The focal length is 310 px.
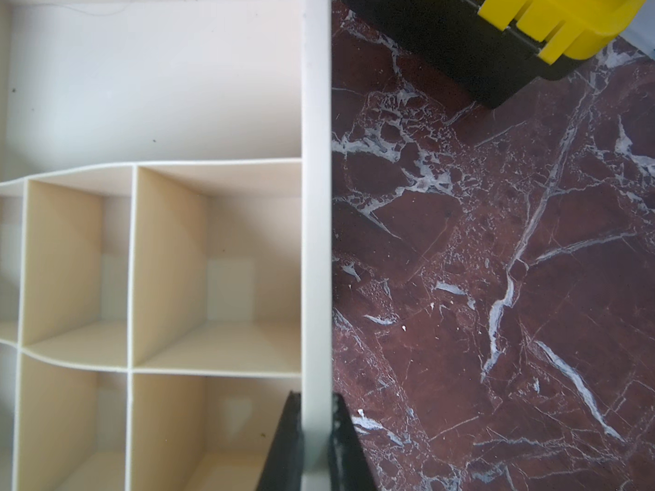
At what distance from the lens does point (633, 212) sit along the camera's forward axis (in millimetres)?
369

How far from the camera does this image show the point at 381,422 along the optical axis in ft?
1.197

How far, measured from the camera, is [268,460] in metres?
0.070

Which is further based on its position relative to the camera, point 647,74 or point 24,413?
point 647,74

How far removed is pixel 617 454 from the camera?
0.363m

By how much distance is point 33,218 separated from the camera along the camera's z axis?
107mm

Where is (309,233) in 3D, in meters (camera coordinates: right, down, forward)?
(-0.005, -0.003, 0.080)

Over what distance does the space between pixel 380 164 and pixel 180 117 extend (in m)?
0.276

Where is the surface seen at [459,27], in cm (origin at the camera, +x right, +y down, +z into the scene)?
(12.0, -18.6, 28.2)

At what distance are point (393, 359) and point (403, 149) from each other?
0.749 ft

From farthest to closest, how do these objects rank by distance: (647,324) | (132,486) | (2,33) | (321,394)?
(647,324)
(2,33)
(132,486)
(321,394)

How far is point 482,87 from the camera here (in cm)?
34.3

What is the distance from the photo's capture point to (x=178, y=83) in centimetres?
12.9

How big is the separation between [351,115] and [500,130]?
175mm

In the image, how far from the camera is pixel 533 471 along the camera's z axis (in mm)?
363

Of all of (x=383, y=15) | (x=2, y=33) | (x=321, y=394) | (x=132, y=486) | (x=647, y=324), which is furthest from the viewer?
(x=647, y=324)

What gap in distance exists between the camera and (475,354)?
36.6cm

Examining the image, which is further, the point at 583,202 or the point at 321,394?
the point at 583,202

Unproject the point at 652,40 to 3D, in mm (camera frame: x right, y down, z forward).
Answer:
(392, -232, 386)

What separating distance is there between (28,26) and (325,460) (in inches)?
7.75

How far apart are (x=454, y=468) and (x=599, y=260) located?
0.271m

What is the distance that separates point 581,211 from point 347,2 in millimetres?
355

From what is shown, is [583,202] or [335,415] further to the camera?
[583,202]
